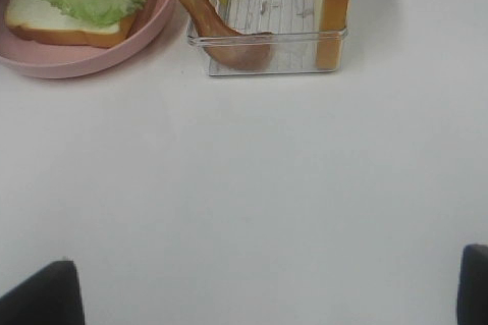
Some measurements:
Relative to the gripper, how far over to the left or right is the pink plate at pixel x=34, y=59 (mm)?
left: 208 millimetres
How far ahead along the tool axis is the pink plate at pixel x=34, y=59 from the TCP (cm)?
39.0 centimetres
